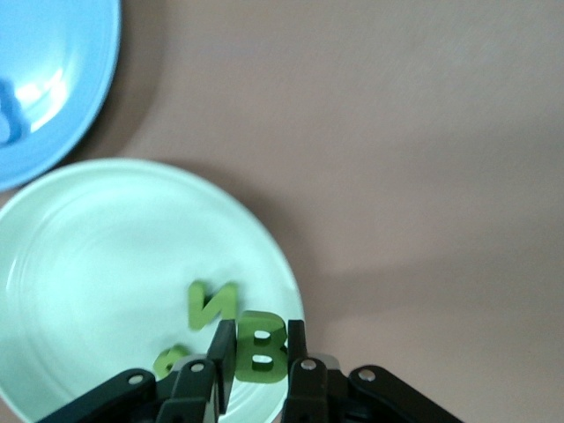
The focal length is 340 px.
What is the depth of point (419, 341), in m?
0.221
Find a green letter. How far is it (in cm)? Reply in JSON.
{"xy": [261, 354], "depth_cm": 14.4}
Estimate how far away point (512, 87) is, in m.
0.189
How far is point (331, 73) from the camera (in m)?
0.192
